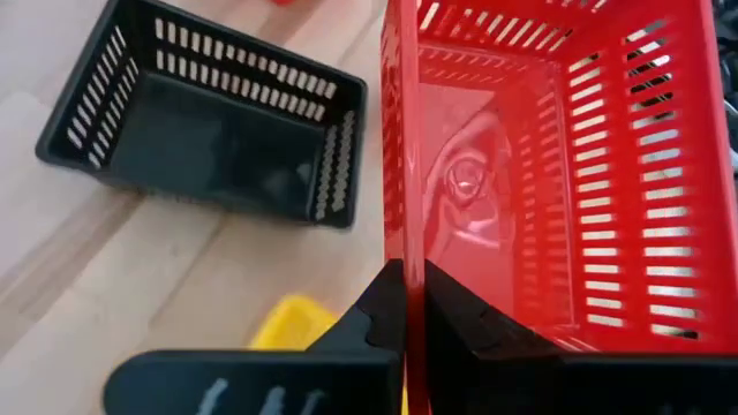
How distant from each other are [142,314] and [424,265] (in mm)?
180

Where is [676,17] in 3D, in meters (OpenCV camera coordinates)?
(0.112, -0.071, 0.136)

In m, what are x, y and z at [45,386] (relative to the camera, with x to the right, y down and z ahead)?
(-0.156, 0.084, 0.179)

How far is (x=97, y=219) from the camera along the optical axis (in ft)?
0.69

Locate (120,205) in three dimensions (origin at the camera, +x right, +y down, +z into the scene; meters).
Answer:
(-0.146, -0.003, 0.217)

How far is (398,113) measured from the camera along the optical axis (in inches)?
4.14

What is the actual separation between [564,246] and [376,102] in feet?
0.69

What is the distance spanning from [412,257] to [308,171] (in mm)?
196

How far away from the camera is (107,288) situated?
0.20m

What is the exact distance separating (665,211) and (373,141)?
211 millimetres

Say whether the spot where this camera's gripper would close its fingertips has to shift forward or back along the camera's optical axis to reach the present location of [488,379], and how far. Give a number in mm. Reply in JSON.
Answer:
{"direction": "back", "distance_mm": 56}

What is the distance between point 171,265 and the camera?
0.715 ft

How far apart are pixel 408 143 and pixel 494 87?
0.311 ft

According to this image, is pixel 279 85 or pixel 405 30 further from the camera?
pixel 279 85

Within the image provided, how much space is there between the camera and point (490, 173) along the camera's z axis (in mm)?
165

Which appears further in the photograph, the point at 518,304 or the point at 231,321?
the point at 231,321

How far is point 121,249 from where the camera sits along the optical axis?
21.0cm

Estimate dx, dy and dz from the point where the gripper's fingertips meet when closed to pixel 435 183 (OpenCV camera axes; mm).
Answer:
(17, -30, 49)

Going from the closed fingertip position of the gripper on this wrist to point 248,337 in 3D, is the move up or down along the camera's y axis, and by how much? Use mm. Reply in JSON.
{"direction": "down", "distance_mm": 57}

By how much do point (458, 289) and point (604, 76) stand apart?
0.13 meters

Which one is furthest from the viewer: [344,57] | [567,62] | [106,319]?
[344,57]

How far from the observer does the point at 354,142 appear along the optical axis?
240 mm

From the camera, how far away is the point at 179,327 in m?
0.21

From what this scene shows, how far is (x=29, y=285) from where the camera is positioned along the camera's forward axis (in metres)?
0.19

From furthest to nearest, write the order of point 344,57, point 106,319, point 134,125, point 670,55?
point 344,57 → point 134,125 → point 106,319 → point 670,55

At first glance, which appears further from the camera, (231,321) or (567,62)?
(231,321)

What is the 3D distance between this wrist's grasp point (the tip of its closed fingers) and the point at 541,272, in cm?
8.4
